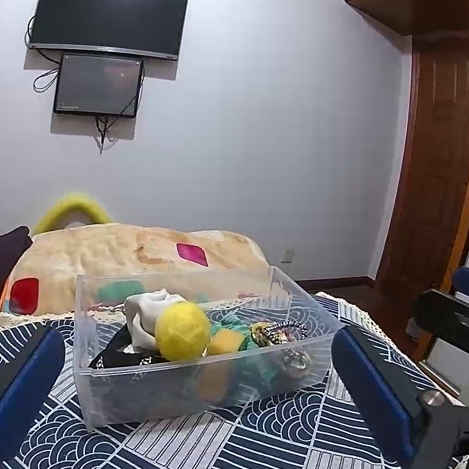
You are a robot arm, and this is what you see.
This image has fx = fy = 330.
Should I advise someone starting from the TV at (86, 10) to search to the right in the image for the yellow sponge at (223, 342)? yes
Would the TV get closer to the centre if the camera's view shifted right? no
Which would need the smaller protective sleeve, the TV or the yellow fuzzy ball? the yellow fuzzy ball
